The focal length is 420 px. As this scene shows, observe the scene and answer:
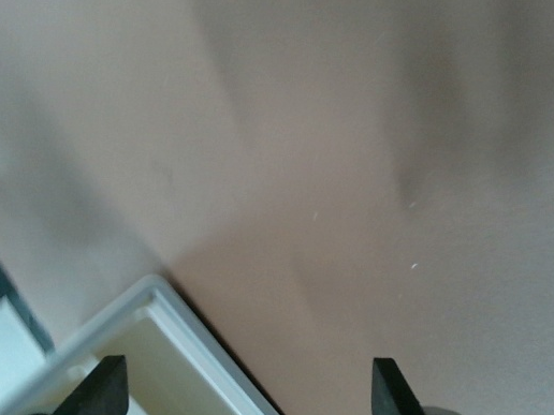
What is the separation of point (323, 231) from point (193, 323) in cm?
18.4

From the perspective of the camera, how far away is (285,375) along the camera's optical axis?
1.114ft

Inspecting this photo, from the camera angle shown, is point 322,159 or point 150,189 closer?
point 322,159

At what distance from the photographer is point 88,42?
272mm

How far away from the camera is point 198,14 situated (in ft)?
0.703

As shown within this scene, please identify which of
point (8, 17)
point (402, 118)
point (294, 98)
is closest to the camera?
point (402, 118)

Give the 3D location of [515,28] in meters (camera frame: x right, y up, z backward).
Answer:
(0.082, 0.061, -0.144)

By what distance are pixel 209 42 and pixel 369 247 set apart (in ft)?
0.450

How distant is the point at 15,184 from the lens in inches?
18.02

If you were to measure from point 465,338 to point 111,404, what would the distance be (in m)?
0.176

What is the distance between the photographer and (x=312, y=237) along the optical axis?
245 millimetres

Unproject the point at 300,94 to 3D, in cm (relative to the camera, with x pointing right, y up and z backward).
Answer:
(1.1, 5.4, -20.3)

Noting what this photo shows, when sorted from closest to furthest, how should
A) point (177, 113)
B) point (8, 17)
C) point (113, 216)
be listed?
1. point (177, 113)
2. point (8, 17)
3. point (113, 216)

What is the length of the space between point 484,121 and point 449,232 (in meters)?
0.055

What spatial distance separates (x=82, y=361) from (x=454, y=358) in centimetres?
25.4

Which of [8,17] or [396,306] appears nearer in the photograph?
[396,306]

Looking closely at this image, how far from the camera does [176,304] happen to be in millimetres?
362

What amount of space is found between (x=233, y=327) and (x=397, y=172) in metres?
0.215

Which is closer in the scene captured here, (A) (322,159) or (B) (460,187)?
(B) (460,187)

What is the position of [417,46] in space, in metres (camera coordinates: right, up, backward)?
(0.055, 0.063, -0.164)

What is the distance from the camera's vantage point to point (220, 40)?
21.4cm

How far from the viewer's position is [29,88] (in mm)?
342

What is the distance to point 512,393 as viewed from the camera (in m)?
0.218
